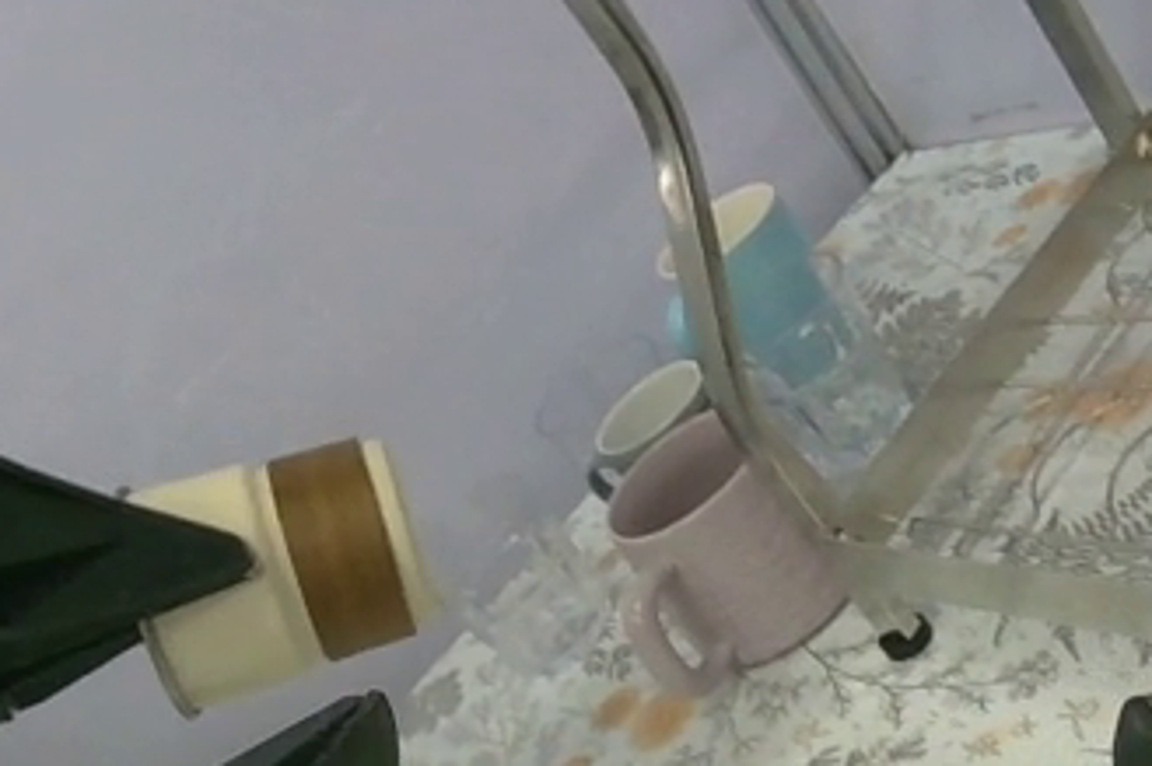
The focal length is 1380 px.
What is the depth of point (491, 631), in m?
0.837
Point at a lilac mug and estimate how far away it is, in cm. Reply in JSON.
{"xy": [733, 578], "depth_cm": 61.4}
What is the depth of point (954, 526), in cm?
63.6
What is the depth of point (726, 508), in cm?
60.0
